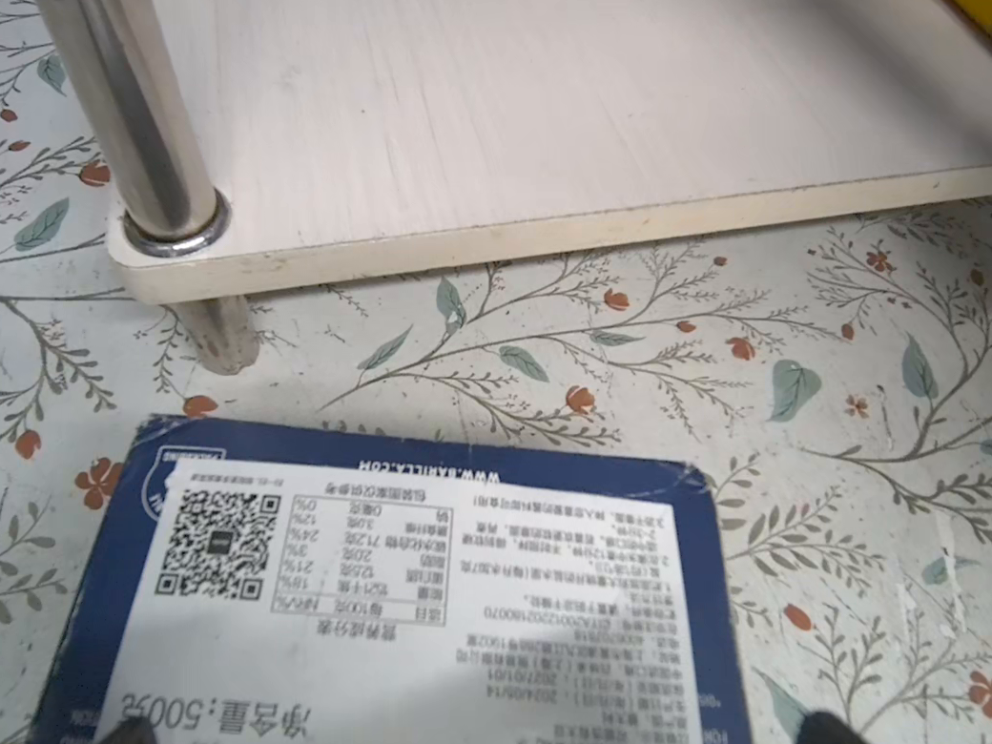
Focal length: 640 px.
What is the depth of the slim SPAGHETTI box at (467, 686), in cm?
12.6
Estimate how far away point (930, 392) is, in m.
0.269
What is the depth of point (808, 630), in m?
0.214
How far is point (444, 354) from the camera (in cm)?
25.9
